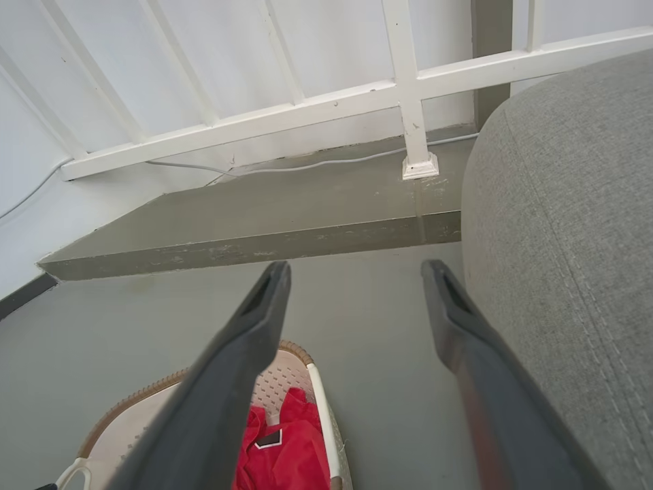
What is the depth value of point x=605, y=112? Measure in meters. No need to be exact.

about 0.20 m

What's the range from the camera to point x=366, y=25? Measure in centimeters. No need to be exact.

about 73 cm

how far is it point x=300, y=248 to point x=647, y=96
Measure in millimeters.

about 573 mm

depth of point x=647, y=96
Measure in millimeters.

about 191 mm

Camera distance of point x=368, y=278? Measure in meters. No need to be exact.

about 0.61 m

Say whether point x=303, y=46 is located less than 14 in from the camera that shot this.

no

